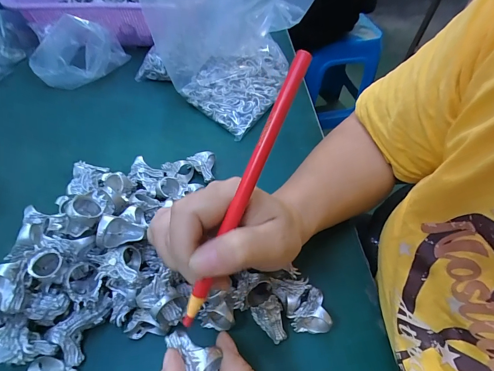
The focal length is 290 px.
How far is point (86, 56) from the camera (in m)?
0.382
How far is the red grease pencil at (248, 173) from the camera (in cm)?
16.6
